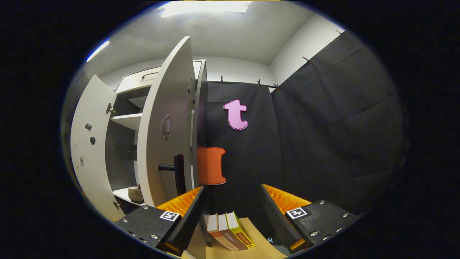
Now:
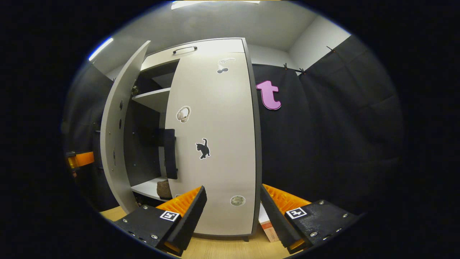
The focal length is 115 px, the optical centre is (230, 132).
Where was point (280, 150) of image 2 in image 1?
[245, 168]
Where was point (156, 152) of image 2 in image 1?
[131, 165]
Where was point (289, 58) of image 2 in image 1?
[269, 72]
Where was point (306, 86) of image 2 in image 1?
[277, 103]
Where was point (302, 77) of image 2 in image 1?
[275, 93]
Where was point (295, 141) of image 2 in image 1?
[261, 160]
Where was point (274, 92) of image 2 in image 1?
[241, 111]
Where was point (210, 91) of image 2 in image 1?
hidden
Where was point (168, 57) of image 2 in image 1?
[138, 82]
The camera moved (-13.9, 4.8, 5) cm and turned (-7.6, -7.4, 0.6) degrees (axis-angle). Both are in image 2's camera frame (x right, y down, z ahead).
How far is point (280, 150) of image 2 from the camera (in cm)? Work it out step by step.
Match in image 1: (245, 168)
Lens distortion: too large to triangulate
Depth ≈ 72.1 cm
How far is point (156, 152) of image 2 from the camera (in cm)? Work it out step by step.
Match in image 1: (131, 165)
Lens distortion: too large to triangulate
Depth ≈ 59.1 cm
